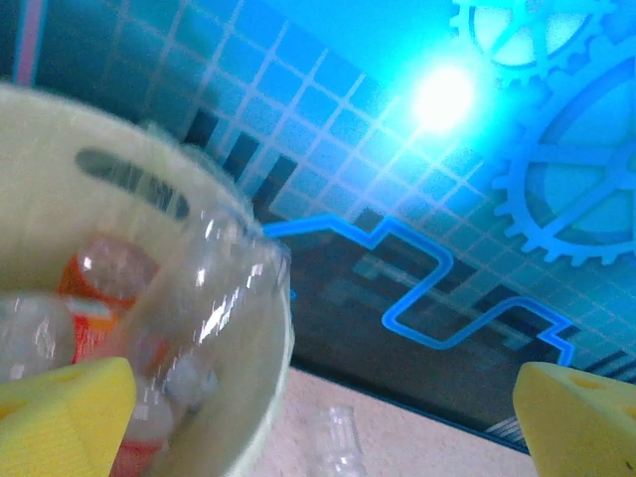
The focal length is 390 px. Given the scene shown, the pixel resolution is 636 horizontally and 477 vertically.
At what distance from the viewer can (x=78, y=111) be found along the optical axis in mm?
262

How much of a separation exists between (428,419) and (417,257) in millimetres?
374

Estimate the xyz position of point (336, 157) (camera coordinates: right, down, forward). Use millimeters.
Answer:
(18, -79, 382)

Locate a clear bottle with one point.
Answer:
(213,284)

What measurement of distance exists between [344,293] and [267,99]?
265 mm

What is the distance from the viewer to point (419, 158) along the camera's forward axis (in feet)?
1.251

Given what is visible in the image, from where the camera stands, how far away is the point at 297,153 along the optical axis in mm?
380

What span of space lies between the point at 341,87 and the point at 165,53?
0.496 feet

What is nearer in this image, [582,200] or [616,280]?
[582,200]

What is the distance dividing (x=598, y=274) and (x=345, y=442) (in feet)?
1.250

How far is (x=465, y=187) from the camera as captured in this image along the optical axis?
0.402 m

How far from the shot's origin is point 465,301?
1.683ft

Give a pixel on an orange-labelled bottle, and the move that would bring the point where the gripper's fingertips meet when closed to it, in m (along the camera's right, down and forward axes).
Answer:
(95,287), offset (-0.164, 0.002, 0.189)

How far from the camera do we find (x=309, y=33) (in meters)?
0.311

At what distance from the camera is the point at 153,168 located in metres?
0.290

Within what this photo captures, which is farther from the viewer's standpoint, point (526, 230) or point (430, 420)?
point (430, 420)

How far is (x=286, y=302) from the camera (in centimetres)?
23.9

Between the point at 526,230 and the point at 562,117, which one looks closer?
the point at 562,117

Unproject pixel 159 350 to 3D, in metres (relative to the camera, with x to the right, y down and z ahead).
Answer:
(-0.101, 0.071, 0.245)
